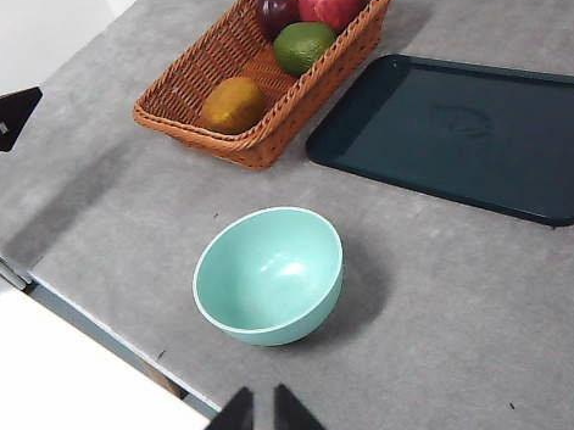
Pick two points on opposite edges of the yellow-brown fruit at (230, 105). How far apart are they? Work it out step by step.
Real span ≈ 6.8 cm
Edge pixels: (202, 105), (266, 105)
Span in pixels = 266 - 202 = 64 px
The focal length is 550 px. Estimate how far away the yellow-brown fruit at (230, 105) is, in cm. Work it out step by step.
Depth = focal length × real span / span in pixels = 550 × 6.8 / 64 = 58.4 cm
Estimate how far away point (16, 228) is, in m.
0.651
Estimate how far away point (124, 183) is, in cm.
63.4
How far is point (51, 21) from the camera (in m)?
1.517
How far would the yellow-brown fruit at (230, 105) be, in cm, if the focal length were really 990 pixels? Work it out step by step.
Depth = focal length × real span / span in pixels = 990 × 6.8 / 64 = 105.2 cm
